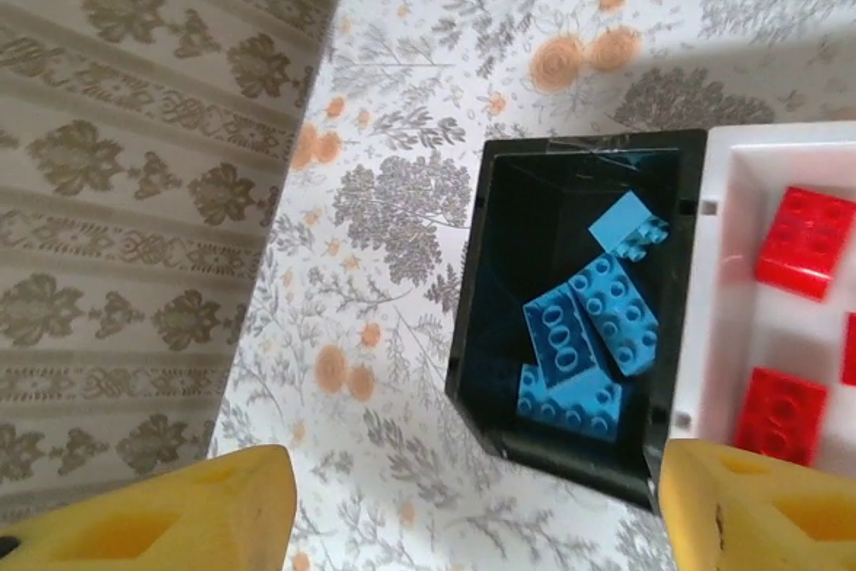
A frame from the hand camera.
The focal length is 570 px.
Input: Compared to the blue lego at (584,405), which way vertically is the blue brick at (622,318) in the image, down or up?
Output: Up
Input: From the camera's perspective, does the blue lego at (584,405) sit right or left of the hand?
Output: Right
Input: Direction check: does moving the red lego at (813,223) to the blue lego at (584,405) mean going left or right in the image?
Output: Left
Input: left or right: which way should the blue brick at (622,318) move to be centred horizontally in the shot?
Output: Left
Input: As seen in the frame, should the blue brick at (622,318) be carried up or down to reach the red lego at (813,223)?
Output: Up
